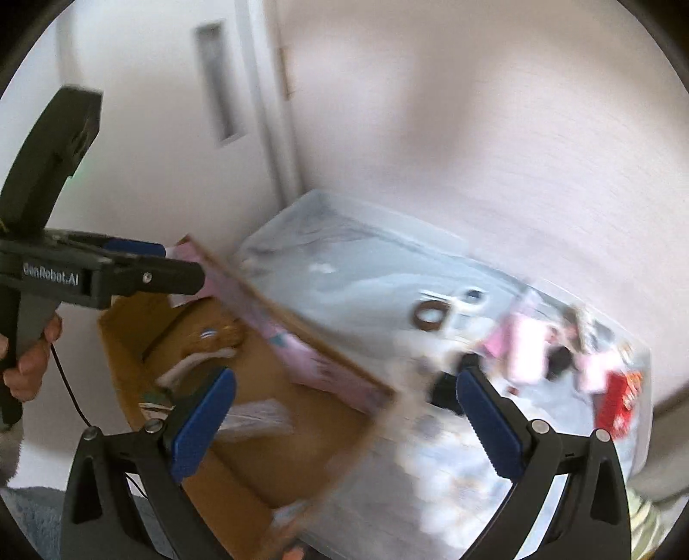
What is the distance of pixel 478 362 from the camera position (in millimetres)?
239

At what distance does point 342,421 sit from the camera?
0.738 feet

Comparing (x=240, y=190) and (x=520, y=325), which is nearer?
(x=520, y=325)

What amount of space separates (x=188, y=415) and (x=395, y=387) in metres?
0.205

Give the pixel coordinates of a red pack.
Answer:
(620,400)

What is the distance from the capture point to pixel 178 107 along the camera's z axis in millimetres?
244

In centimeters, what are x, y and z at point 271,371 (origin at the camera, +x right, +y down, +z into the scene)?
(-7.9, 9.0, 26.8)

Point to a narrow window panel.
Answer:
[215, 82]

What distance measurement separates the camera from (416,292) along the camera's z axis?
1.006 ft

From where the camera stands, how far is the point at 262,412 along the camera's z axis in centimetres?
23.1

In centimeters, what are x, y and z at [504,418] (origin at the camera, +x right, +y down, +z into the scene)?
(5.1, 4.2, 6.6)

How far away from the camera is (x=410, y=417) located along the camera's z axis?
0.717 ft

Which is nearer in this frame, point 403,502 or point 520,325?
point 403,502

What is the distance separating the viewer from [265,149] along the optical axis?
0.395 m

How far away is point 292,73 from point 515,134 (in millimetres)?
341

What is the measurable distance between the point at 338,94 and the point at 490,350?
1.316ft

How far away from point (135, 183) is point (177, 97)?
0.432 feet

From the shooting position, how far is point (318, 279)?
0.342m

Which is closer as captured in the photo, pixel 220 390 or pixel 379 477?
pixel 220 390
